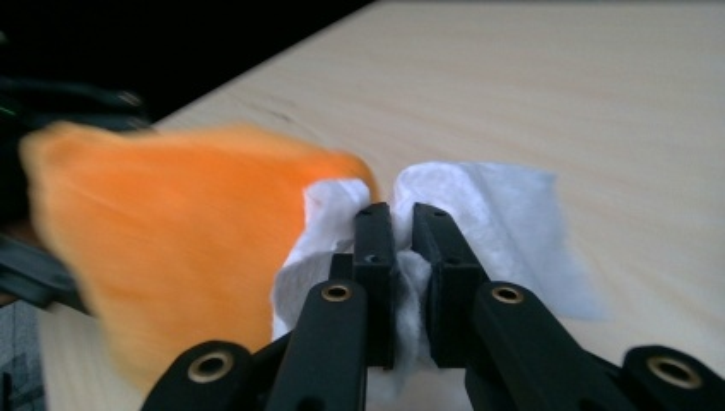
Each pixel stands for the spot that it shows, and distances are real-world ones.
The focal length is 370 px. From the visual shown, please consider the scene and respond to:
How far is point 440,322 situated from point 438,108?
11.29 inches

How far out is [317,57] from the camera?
0.52 meters

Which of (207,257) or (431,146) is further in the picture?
(431,146)

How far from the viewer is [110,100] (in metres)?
0.18

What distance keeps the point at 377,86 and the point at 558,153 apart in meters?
0.21

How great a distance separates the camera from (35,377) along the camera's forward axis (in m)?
1.10

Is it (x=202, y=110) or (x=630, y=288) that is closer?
(x=630, y=288)

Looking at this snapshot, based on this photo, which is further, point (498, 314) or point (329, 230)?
point (329, 230)

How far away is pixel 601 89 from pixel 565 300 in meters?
0.20

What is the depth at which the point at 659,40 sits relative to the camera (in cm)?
32.3

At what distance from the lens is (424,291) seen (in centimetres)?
8.2

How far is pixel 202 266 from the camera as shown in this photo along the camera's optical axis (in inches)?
5.07

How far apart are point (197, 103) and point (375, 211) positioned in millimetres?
494

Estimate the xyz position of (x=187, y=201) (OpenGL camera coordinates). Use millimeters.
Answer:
(-65, 2, -138)

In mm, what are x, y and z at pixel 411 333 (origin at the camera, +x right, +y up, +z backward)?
(11, -28, -80)

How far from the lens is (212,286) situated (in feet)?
0.38

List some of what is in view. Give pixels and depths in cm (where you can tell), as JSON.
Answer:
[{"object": "blurred toy", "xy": [171, 249]}, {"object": "crumpled wipe", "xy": [488, 223], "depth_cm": 10.6}]

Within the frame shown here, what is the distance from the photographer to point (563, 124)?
0.893 feet
